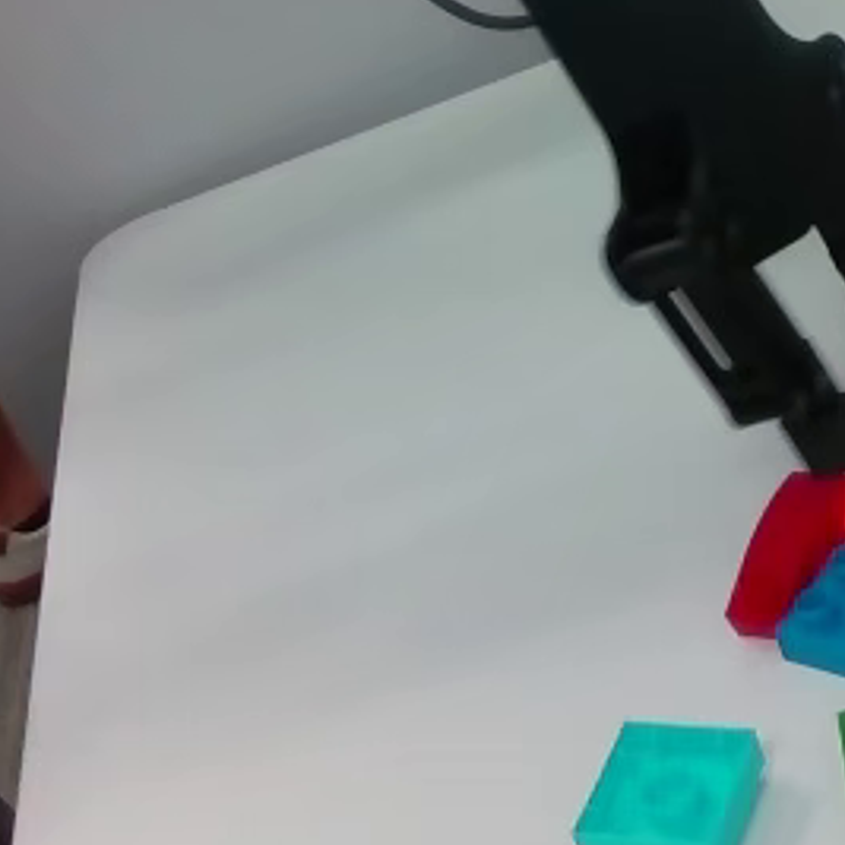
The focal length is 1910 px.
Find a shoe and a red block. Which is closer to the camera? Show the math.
Shoe: at (14, 555), depth ≈ 169.6 cm
Red block: at (802, 523), depth ≈ 46.3 cm
Depths: 46.3 < 169.6
Closer to the camera: red block
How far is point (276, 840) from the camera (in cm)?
44.4
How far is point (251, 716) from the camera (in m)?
0.484
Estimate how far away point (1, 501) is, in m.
1.730
